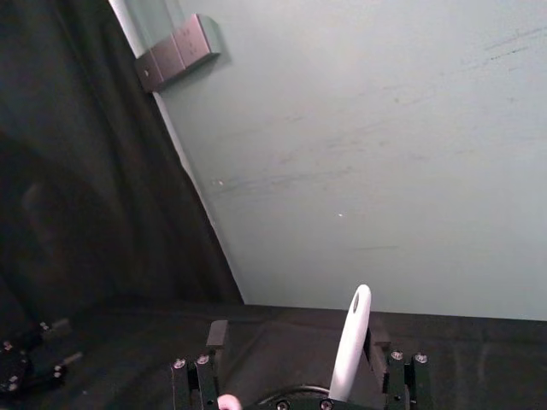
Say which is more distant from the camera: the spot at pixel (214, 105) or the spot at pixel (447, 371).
The spot at pixel (214, 105)

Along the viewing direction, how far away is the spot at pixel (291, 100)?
74.2 cm

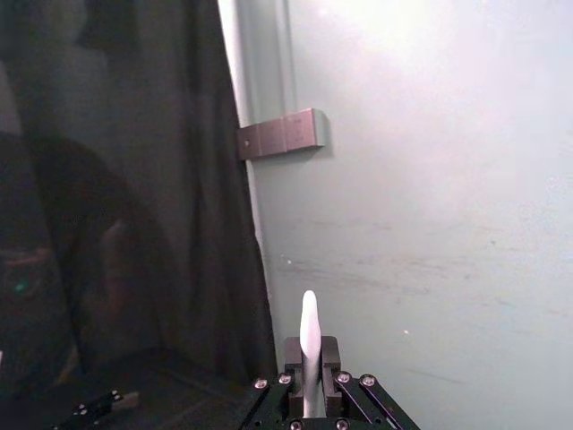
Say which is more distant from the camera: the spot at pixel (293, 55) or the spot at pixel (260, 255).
The spot at pixel (260, 255)

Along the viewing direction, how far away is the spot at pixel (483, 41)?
62.0 cm

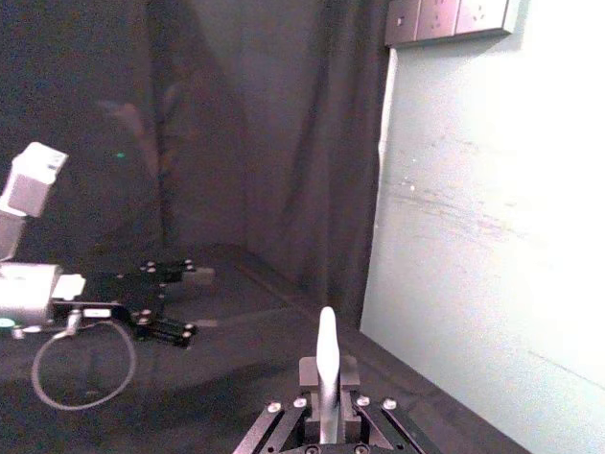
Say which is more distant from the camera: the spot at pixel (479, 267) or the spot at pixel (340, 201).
The spot at pixel (340, 201)

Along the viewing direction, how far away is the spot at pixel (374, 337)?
98.4 cm

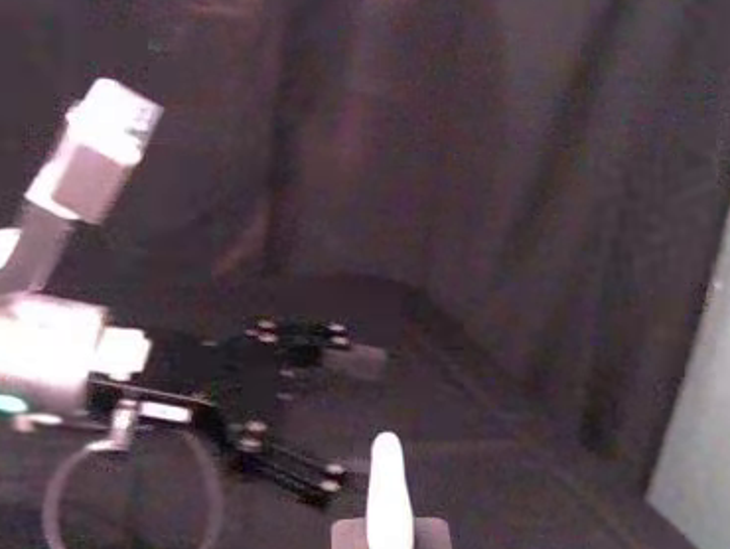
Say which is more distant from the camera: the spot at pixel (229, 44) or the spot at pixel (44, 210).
The spot at pixel (229, 44)

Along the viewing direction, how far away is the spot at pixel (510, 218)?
89.2 cm

